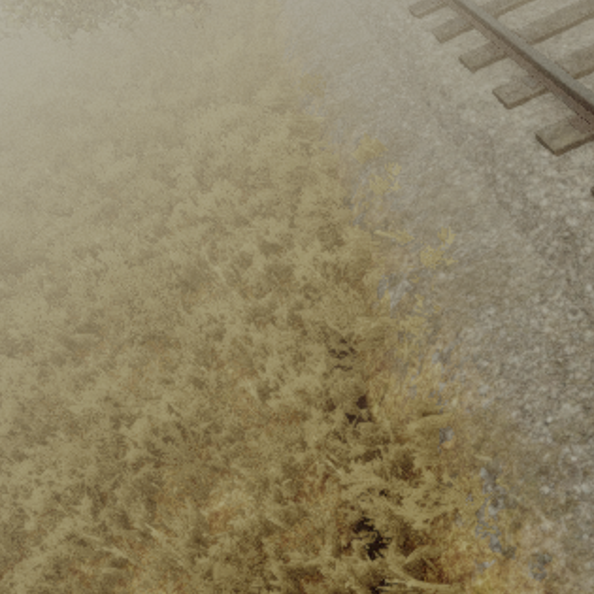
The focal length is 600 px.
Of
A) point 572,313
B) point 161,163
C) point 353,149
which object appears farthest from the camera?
point 161,163

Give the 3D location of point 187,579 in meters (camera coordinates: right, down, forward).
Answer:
(-0.71, 1.94, 4.23)

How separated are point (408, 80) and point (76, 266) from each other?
4556mm

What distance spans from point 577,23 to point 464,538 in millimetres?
5481

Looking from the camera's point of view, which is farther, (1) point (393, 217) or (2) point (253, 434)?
(1) point (393, 217)

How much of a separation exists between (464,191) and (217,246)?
9.66ft

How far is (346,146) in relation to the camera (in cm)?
691

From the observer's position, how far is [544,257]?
4356mm

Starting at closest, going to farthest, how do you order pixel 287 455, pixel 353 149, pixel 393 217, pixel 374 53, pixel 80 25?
1. pixel 287 455
2. pixel 393 217
3. pixel 353 149
4. pixel 374 53
5. pixel 80 25

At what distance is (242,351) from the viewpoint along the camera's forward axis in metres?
5.96

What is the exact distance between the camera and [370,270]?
5.36 metres

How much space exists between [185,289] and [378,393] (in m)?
2.97

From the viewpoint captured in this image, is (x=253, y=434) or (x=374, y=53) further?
(x=374, y=53)

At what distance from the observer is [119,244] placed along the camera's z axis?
817 cm

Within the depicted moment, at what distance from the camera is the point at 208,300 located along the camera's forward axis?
680 cm

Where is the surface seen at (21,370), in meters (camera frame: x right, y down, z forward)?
(-2.72, 0.76, 6.61)

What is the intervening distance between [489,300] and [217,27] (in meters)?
9.43

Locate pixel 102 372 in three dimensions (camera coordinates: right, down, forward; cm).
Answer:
(-179, 73, 608)

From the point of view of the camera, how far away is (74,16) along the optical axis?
11721 mm

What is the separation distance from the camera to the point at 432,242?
504 cm

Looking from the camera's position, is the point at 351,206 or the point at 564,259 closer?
the point at 564,259

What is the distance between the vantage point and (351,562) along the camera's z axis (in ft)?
12.3

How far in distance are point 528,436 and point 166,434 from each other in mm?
2919
